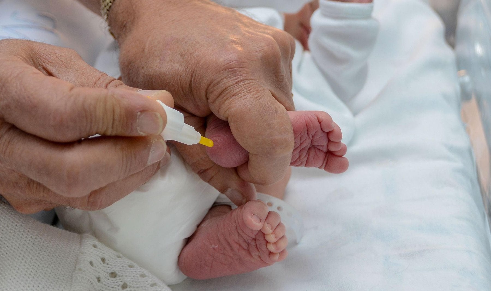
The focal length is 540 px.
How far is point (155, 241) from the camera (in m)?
0.270
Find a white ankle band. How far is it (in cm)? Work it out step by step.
Location: (280, 208)
Edges: (221, 194), (302, 225)
Span in the image = √((302 - 221)² + (225 - 194)²) = 87 px
Physical span ≈ 4.8 cm
Depth = focal length × physical span / span in the image = 540 × 4.8 / 87 = 29.8 cm
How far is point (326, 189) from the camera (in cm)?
33.0
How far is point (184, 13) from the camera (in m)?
0.281
